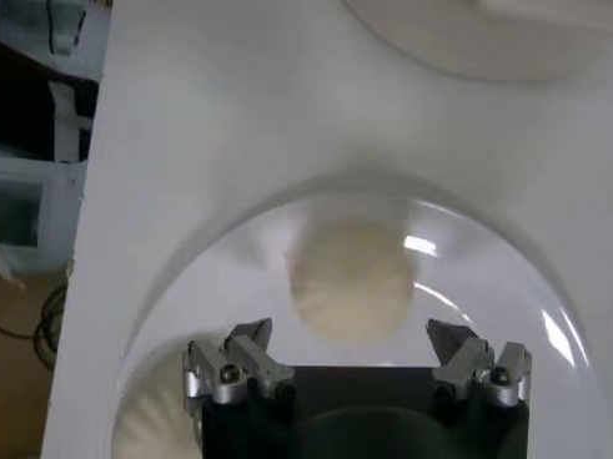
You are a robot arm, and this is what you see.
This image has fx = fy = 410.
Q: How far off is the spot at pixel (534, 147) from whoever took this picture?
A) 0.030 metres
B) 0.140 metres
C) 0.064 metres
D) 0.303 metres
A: D
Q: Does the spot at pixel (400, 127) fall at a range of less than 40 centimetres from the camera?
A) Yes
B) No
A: A
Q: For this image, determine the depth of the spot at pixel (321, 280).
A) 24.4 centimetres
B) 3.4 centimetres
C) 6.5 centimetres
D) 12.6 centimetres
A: A
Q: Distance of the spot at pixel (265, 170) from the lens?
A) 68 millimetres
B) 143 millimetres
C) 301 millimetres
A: C
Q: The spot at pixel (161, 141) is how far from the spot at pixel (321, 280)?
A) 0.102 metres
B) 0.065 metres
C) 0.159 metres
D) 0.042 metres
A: C
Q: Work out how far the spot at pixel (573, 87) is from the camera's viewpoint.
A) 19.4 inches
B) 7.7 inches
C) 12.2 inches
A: C
